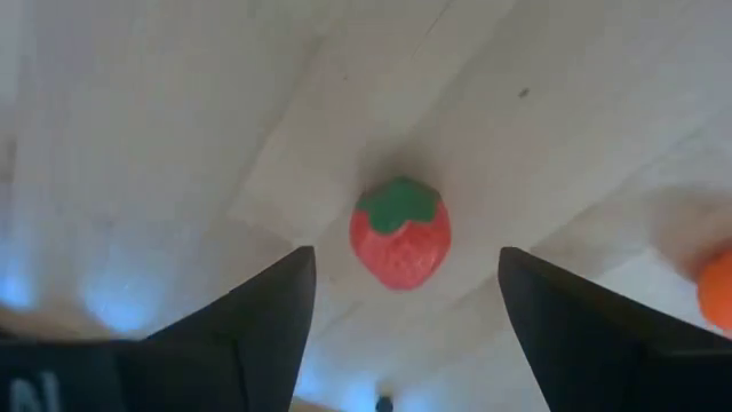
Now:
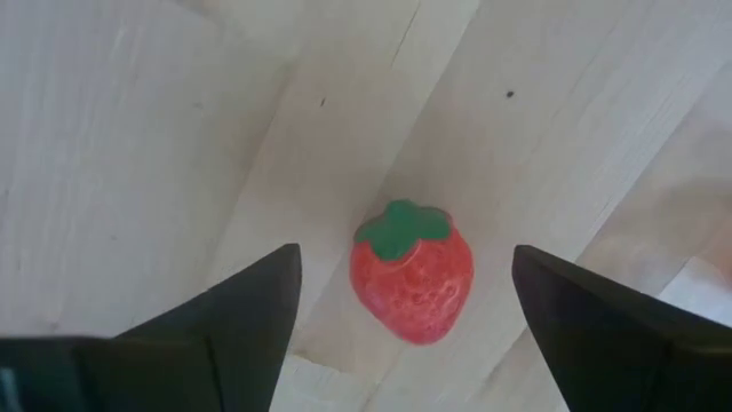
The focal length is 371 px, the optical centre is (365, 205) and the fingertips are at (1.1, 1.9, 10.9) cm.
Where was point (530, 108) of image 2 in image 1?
[539, 108]
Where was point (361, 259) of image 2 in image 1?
[359, 223]
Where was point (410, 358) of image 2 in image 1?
[389, 296]
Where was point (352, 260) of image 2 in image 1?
[352, 221]
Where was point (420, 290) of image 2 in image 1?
[402, 258]
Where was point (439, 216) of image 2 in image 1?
[428, 203]
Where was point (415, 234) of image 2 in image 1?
[405, 215]
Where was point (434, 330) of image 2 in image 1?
[410, 284]
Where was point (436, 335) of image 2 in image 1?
[411, 287]
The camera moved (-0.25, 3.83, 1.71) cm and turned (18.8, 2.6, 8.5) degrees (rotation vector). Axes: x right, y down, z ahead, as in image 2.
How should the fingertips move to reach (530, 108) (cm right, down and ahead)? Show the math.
Same point in image 1: (539, 108)
Lens distortion: small
Without the rotation = (539, 108) rotated by (-18.8, -2.6, -8.5) degrees = (506, 210)
Disparity in y = 210 - 108 = 102 px
Pixels from centre = 210 - 205 = 5 px
Depth = (focal length · move down - pixels from centre · move ahead) / disparity = (371 · 3.83 - 5 · 1.71) / 102 = (1420.93 - 8.55) / 102 = 1412.38 / 102 = 13.8 cm
Right of the camera = (x - centre x) · depth / focal length = (530 - 365) · 13.8 / 371 = 6.1 cm
Down from the camera = (y - centre y) · depth / focal length = (108 - 205) · 13.8 / 371 = -3.6 cm
From the fingertips = (right, down, depth) - fingertips = (6.1, -3.6, 13.8) - (1.1, 1.9, 10.9) = (5.0, -5.5, 2.9) cm
If I closed now, would that point be between the fingertips? no
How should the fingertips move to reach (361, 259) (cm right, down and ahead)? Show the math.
Same point in image 1: (359, 223)
Lens distortion: small
Without the rotation = (359, 223) rotated by (-18.8, -2.6, -8.5) degrees = (353, 353)
Disparity in y = 353 - 259 = 94 px
Pixels from centre = 353 - 205 = 148 px
Depth = (focal length · move down - pixels from centre · move ahead) / disparity = (371 · 3.83 - 148 · 1.71) / 94 = (1420.93 - 253.08) / 94 = 1167.85 / 94 = 12.4 cm
Right of the camera = (x - centre x) · depth / focal length = (361 - 365) · 12.4 / 371 = -0.1 cm
Down from the camera = (y - centre y) · depth / focal length = (259 - 205) · 12.4 / 371 = 1.8 cm
From the fingertips = (right, down, depth) - fingertips = (-0.1, 1.8, 12.4) - (1.1, 1.9, 10.9) = (-1.2, -0.1, 1.5) cm
If I closed now, would that point be between the fingertips? maybe
